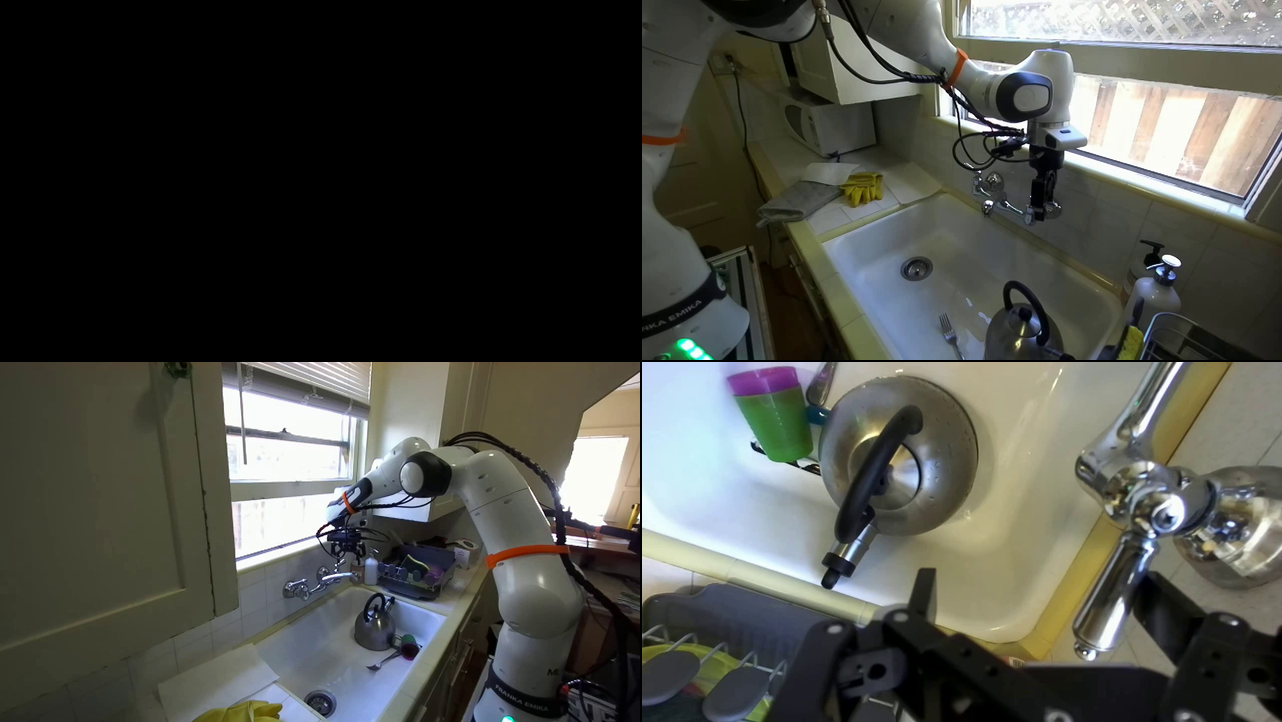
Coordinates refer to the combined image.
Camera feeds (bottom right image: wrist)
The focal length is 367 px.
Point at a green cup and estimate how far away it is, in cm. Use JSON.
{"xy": [777, 424], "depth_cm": 44.1}
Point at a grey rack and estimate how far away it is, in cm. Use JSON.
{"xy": [738, 611], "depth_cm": 38.6}
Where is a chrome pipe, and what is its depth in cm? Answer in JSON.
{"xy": [1149, 407], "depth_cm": 17.6}
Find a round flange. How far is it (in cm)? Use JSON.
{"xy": [1242, 532], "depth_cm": 18.8}
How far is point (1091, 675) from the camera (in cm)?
9.3
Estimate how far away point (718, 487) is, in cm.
46.7
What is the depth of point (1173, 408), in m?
0.31
